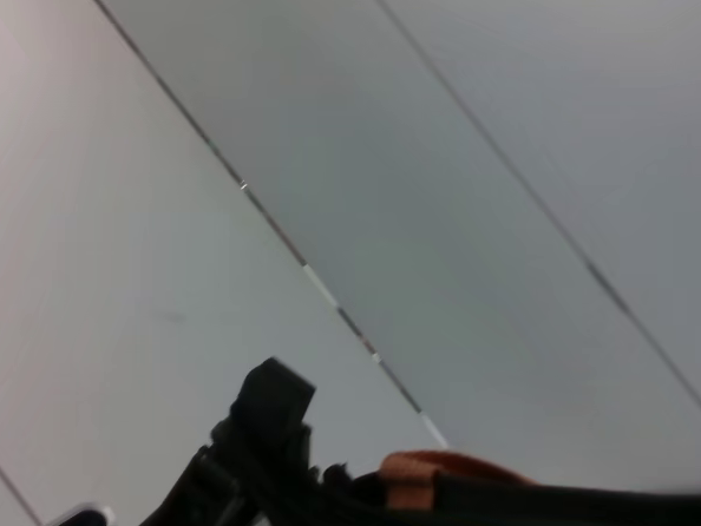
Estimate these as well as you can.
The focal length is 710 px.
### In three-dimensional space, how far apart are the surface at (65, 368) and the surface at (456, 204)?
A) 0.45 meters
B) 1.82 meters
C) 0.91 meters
A

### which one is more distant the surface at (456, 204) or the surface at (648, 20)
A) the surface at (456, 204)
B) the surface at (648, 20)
A

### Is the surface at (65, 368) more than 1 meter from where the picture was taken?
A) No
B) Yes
A

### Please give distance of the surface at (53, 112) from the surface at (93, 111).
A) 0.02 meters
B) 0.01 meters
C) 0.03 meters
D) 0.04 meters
D

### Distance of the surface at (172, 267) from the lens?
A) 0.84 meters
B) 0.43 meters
A

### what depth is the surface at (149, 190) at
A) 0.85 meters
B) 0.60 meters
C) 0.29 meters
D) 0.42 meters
A

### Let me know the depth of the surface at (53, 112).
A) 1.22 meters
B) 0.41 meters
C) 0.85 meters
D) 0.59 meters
C

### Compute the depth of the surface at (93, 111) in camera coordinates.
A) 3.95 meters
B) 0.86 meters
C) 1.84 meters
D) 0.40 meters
B

